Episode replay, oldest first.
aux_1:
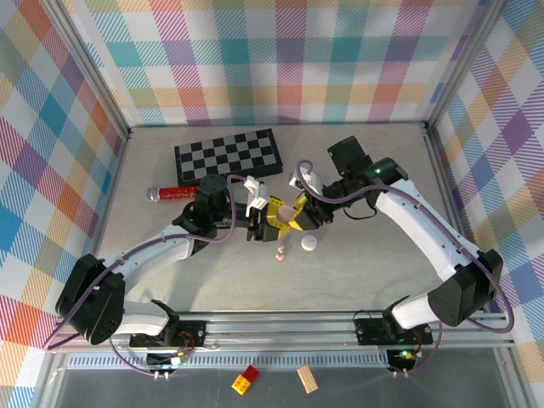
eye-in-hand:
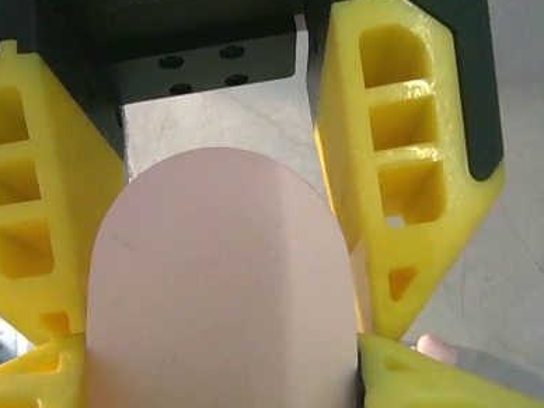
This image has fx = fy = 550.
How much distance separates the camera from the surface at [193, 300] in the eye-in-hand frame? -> The camera depth at the surface at [193, 300] in the eye-in-hand frame is 8.1 centimeters.
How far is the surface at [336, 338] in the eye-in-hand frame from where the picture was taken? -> The camera depth at the surface at [336, 338] in the eye-in-hand frame is 8.2 centimeters.
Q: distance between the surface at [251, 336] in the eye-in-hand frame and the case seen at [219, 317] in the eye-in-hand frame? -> The estimated distance from the case seen at [219, 317] in the eye-in-hand frame to the surface at [251, 336] in the eye-in-hand frame is 0.5 centimeters.
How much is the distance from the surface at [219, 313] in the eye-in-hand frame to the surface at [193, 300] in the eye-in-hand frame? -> The surface at [193, 300] in the eye-in-hand frame lies at a distance from the surface at [219, 313] in the eye-in-hand frame of about 0.4 centimeters.
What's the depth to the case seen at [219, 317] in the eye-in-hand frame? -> The case seen at [219, 317] in the eye-in-hand frame is at a depth of 8.1 centimeters.
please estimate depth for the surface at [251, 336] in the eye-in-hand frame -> Along the camera's viewing axis, the surface at [251, 336] in the eye-in-hand frame is 8.1 centimeters out.
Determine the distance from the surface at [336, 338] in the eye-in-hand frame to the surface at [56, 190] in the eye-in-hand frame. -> The real-world distance between the surface at [336, 338] in the eye-in-hand frame and the surface at [56, 190] in the eye-in-hand frame is approximately 5.3 centimeters.
